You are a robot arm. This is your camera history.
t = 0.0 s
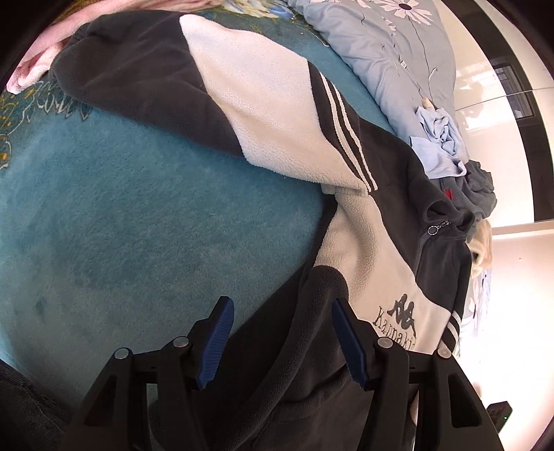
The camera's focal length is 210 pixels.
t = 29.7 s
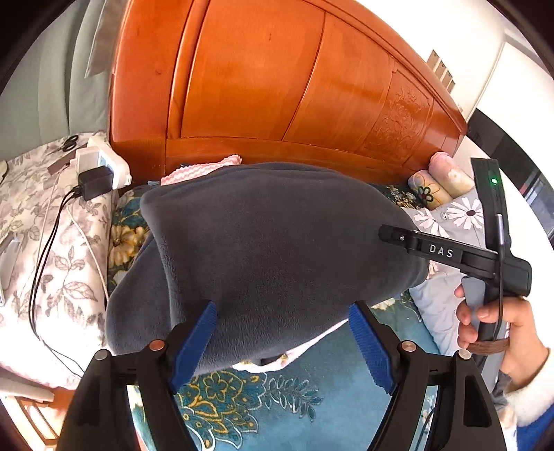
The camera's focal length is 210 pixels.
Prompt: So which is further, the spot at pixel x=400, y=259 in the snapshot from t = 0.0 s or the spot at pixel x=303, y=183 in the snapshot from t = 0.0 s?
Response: the spot at pixel x=400, y=259 in the snapshot from t = 0.0 s

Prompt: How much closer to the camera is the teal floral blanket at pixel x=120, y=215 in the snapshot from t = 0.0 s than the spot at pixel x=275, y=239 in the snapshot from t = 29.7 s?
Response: 0.068 metres

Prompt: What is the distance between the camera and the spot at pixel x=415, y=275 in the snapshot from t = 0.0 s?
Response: 0.282 metres

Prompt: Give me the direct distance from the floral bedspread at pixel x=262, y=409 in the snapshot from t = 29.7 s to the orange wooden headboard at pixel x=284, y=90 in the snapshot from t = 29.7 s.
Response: 0.605 metres

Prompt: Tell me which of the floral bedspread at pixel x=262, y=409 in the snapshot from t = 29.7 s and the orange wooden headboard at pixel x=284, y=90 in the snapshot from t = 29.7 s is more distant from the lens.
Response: the orange wooden headboard

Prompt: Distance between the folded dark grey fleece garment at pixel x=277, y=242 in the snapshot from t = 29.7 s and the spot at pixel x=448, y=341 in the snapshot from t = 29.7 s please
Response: 0.531 metres

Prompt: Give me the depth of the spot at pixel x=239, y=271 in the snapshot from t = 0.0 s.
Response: 0.154 metres

